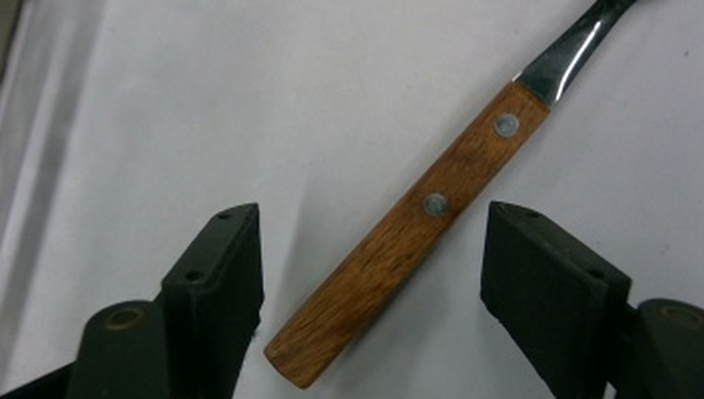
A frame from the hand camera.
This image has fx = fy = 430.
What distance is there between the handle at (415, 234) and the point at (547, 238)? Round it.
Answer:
Roughly 4cm
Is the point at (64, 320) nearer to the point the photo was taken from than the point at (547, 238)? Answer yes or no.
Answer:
No
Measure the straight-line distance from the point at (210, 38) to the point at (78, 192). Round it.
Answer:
Roughly 6cm
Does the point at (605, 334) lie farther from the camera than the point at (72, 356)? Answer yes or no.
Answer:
No
